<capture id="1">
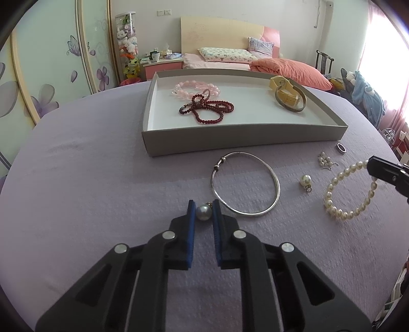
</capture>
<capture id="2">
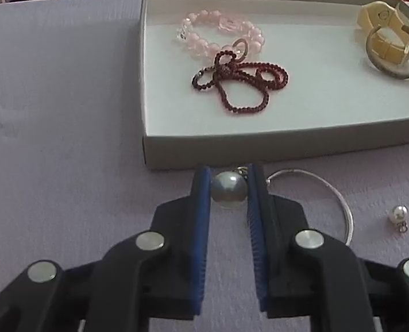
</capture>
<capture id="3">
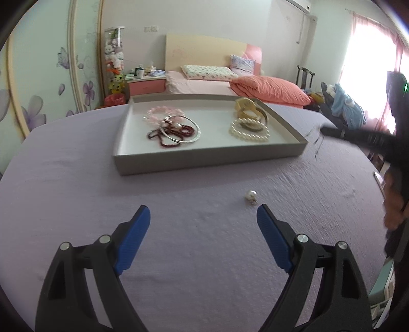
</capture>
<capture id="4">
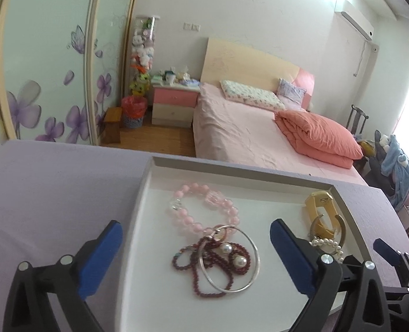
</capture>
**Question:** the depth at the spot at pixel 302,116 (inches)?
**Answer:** About 45.9 in.

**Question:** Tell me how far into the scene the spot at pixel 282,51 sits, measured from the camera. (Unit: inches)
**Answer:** About 67.9 in.

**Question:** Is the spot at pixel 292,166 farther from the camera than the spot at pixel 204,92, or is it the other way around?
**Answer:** The spot at pixel 204,92.

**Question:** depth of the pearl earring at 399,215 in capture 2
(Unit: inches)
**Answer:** About 8.4 in.

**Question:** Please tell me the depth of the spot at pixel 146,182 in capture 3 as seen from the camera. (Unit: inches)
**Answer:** About 7.5 in.

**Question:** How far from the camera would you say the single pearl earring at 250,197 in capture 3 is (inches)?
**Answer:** About 7.3 in.

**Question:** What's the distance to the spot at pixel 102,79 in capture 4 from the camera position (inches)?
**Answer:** About 47.8 in.

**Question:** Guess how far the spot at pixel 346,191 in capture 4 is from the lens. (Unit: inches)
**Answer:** About 13.6 in.

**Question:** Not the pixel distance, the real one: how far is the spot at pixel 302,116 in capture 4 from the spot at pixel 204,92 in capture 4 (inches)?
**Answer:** About 37.5 in.

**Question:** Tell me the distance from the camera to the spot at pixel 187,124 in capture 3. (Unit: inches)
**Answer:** About 11.7 in.

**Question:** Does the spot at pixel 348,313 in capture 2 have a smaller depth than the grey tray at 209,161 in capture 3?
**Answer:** Yes.

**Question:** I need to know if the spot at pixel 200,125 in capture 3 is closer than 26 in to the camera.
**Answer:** Yes.

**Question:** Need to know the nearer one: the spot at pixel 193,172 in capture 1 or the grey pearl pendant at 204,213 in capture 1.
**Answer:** The grey pearl pendant at 204,213 in capture 1.

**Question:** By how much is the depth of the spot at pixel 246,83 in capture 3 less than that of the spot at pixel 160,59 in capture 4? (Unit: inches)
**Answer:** 17.3 in.

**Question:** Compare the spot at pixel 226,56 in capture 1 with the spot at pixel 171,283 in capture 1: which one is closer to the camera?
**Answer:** The spot at pixel 171,283 in capture 1.

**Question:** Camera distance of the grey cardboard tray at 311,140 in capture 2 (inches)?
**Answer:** About 9.0 in.

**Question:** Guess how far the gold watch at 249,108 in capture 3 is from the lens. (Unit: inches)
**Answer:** About 14.3 in.

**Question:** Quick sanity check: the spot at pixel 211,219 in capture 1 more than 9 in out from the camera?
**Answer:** No.

